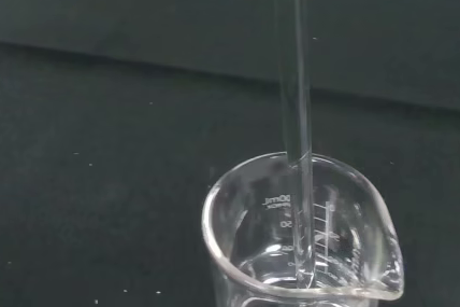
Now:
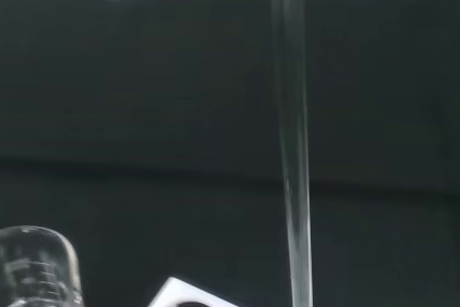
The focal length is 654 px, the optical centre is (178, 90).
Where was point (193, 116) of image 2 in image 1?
[453, 50]
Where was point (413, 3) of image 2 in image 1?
out of view
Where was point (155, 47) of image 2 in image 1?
out of view
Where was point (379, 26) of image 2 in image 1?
out of view
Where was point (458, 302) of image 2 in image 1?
out of view
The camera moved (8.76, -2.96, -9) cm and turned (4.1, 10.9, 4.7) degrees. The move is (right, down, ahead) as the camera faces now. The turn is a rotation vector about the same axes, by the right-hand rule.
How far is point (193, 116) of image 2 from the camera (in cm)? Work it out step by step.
In image 1: (453, 50)
Lens distortion: small
Corrected for the turn = (453, 50) rotated by (-4.1, -10.9, -4.7) degrees = (313, 82)
Disparity in x = 313 - 193 = 120 px
Pixels from centre = 313 - 178 = 135 px
Depth = (focal length * move right - pixels from centre * move ahead) / disparity = (654 * 8.76 - 135 * (-9)) / 120 = (5729.04 - (-1215)) / 120 = 6944.04 / 120 = 57.9 cm
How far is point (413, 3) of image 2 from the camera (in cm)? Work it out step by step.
In image 1: out of view, so can't triangulate
Estimated depth ~ 74.3 cm
